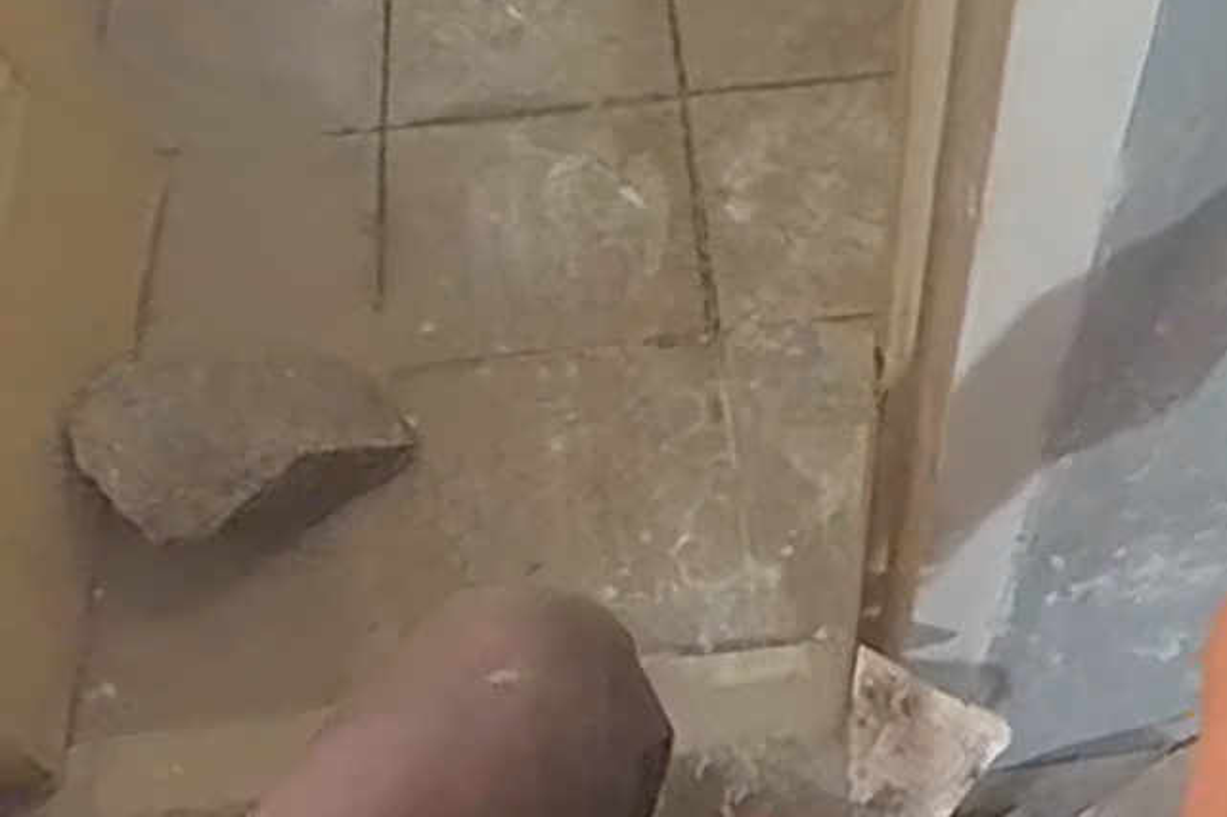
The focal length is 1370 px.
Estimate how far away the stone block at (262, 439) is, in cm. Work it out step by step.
Edges: (76, 466), (394, 408)
Physical size ≈ 25.1 cm
Size in pixels = √((394 - 76)² + (466 - 408)²) = 323 px
Depth = focal length × physical size / size in pixels = 1370 × 25.1 / 323 = 106.5 cm
